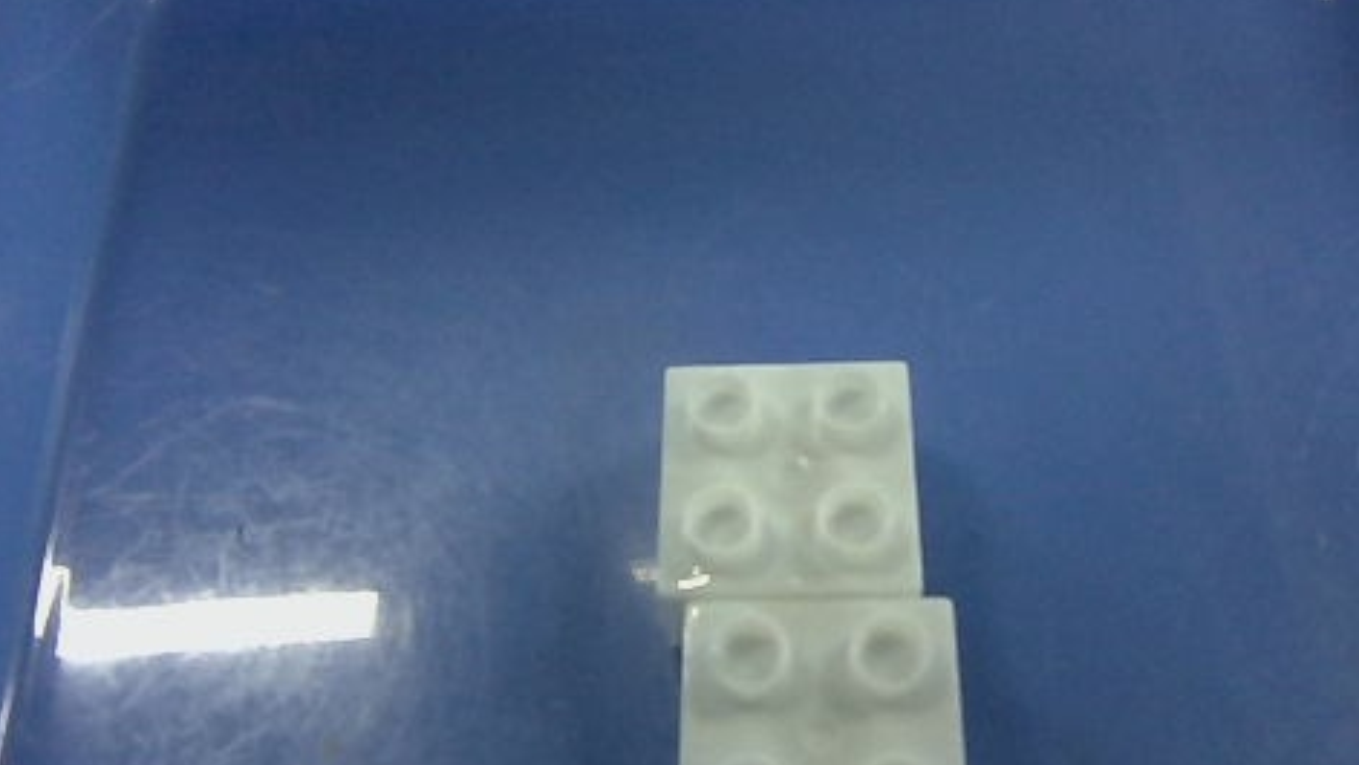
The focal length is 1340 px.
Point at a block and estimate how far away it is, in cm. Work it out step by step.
Position in the image: (823, 760)
Edge pixels: (680, 756), (963, 752)
Apparent span = sqrt((963 - 680)^2 + (756 - 752)^2) = 283 px
Actual span: about 3.2 cm
Depth = focal length * actual span / apparent span = 1340 * 3.2 / 283 = 15.2 cm
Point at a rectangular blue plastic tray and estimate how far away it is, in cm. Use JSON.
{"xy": [1170, 59], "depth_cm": 22.9}
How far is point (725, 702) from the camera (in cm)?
15.4
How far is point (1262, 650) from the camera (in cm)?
17.5
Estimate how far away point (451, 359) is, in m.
0.20
